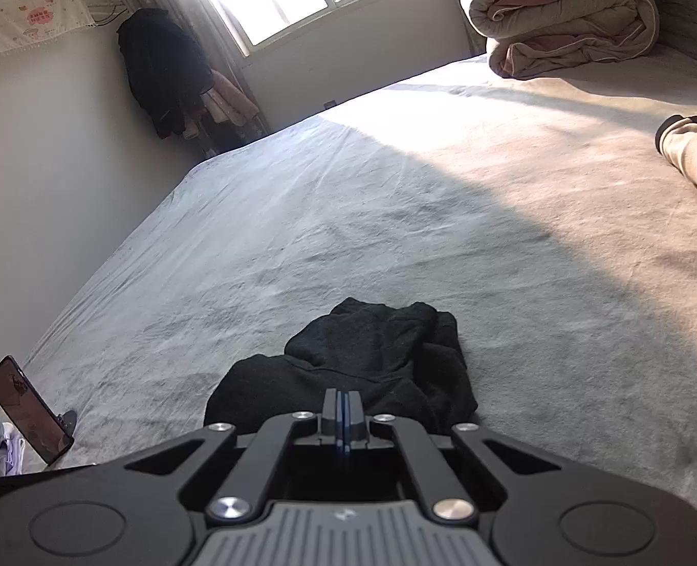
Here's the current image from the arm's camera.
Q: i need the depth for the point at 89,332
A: 720 mm
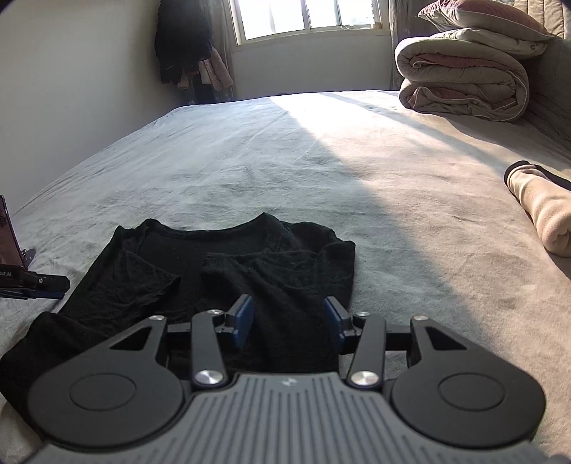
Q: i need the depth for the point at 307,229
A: 275 mm
